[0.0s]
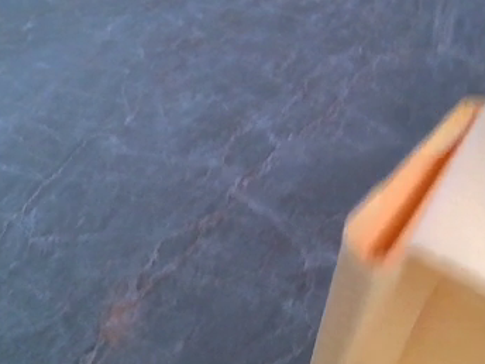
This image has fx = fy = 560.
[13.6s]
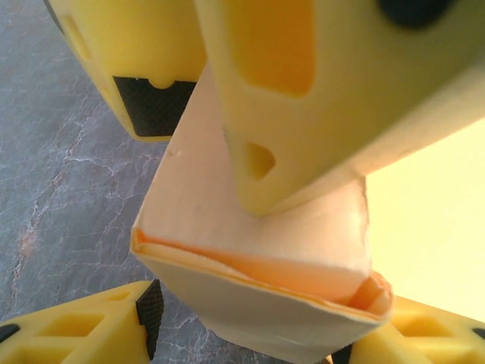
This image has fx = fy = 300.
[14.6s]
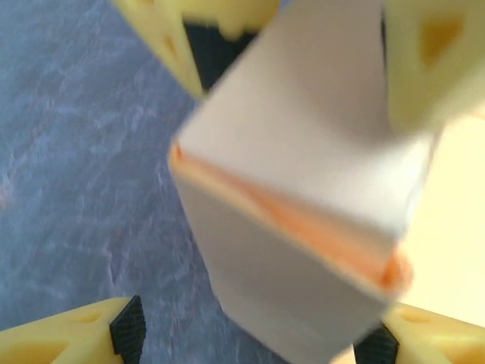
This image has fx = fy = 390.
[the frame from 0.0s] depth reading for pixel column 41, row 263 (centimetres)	18.8
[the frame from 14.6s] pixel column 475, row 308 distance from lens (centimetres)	14.2
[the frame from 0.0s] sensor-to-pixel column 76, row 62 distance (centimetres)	26.8
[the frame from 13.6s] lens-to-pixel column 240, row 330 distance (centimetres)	8.2
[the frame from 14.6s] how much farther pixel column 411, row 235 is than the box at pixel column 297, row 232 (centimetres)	10.5
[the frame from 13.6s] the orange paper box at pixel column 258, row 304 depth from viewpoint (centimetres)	5.4
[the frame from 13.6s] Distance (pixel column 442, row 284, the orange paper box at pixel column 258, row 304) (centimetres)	11.6
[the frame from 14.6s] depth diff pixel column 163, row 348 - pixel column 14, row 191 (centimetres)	-5.3
